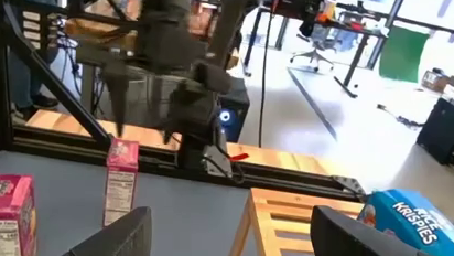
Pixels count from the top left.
**Question:** What's the spacing between the jaw tips and the pink box @ (8, 212)? Use inches.
**Answer:** 13.9

**Question:** Can you confirm the jaws are lined up with the blue box @ (398, 212) to within 2 in? True or false?
**Answer:** False.

**Question:** Teleop check — nudging the hand 2 in forward, would it still be short of the blue box @ (398, 212)? True or false?
**Answer:** True.

